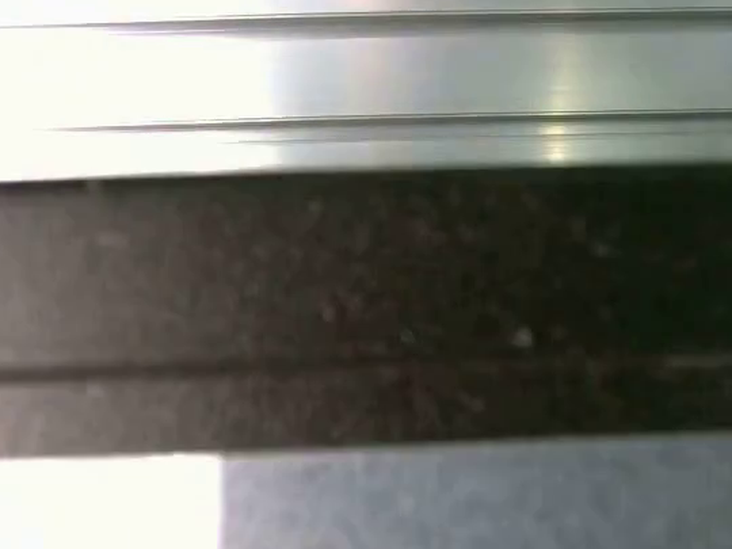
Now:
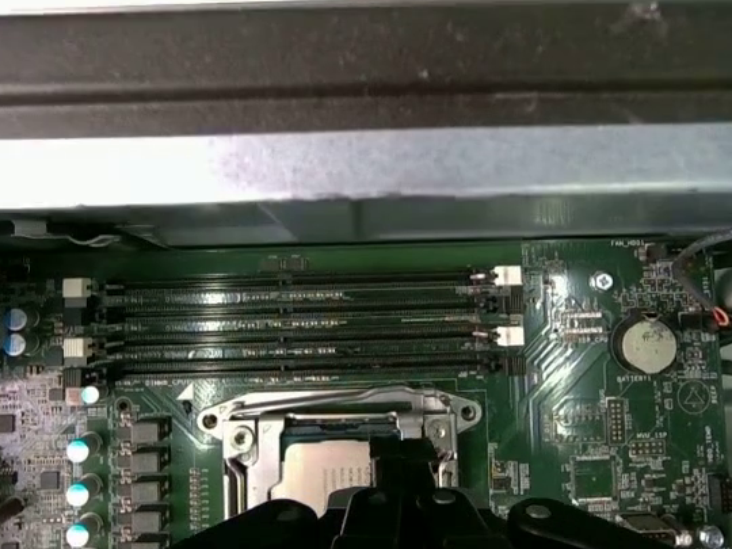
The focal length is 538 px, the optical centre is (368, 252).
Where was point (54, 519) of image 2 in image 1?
out of view
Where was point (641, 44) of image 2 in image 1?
moved
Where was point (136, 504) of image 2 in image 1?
out of view
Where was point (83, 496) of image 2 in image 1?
out of view
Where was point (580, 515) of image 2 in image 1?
out of view
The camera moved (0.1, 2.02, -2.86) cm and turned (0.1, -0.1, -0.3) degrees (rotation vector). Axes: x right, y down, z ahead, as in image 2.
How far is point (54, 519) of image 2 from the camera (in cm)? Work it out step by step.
Same point in image 1: out of view, so can't triangulate
Depth by eye ≈ 19.2 cm
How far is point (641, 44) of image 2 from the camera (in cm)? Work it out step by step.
Same point in image 1: it moved, so can't triangulate
Depth by eye ≈ 5.1 cm
